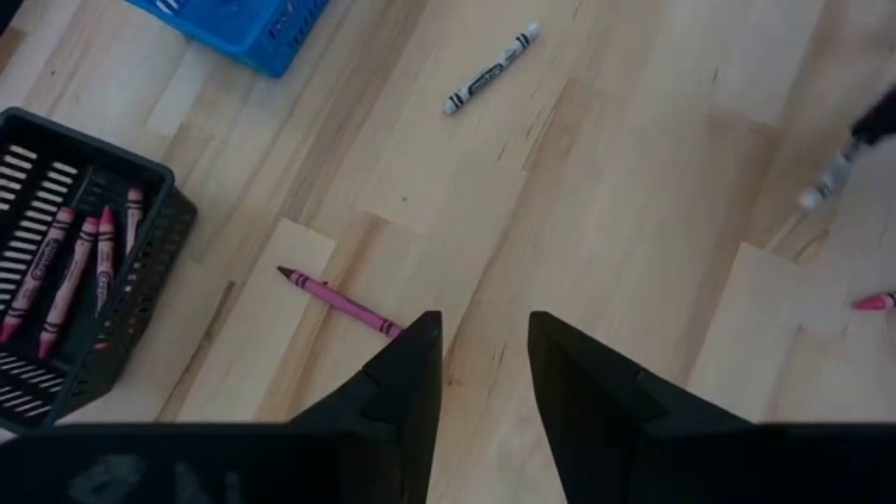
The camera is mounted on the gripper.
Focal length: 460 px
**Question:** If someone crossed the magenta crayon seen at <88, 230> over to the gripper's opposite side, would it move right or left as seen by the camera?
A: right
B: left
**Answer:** A: right

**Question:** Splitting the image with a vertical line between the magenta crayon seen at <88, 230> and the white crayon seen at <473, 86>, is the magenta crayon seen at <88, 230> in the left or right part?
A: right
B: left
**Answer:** B: left

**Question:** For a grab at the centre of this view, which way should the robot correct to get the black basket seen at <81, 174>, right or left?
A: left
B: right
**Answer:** A: left

